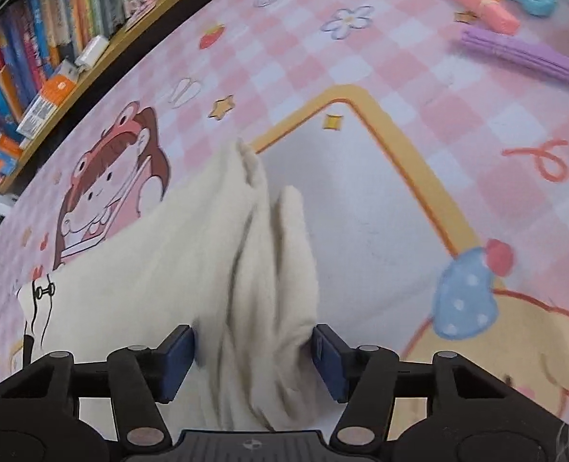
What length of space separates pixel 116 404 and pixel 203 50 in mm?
368

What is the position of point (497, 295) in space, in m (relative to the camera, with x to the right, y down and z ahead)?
(0.091, 0.026, 0.131)

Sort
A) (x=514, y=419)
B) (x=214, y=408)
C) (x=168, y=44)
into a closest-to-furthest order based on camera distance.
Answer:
(x=514, y=419), (x=214, y=408), (x=168, y=44)

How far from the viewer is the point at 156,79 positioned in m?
0.38

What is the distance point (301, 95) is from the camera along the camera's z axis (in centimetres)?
23.5

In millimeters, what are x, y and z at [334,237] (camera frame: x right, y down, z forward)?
(26, 3, 181)

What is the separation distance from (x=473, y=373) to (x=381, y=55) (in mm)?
204

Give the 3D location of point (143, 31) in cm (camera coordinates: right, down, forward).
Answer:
(-20.2, -30.0, 44.3)

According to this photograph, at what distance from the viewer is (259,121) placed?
24.7 centimetres

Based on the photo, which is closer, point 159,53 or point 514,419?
point 514,419

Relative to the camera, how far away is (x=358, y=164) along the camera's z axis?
191 millimetres

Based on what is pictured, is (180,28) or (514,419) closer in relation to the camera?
(514,419)

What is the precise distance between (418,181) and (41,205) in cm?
51.2

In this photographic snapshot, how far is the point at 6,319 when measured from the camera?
395 millimetres

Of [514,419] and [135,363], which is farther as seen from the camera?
[135,363]

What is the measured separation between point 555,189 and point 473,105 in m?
0.06

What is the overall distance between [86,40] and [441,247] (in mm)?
590

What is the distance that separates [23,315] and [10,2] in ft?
1.57

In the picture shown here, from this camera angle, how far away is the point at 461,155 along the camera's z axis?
0.529 feet

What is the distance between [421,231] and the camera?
15.9cm

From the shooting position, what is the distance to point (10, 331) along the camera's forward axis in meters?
0.37

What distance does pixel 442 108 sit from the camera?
17.6 cm

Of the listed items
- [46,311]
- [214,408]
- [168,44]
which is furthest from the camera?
[168,44]
